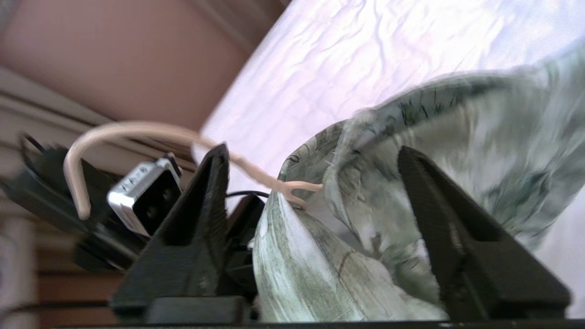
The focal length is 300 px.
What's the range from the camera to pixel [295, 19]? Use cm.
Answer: 85.2 cm.
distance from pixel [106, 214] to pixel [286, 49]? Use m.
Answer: 0.700 m.
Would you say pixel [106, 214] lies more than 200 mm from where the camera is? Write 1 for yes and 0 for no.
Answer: 1
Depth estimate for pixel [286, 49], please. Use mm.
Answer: 834 mm.
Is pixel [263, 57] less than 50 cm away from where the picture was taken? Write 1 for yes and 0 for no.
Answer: 0
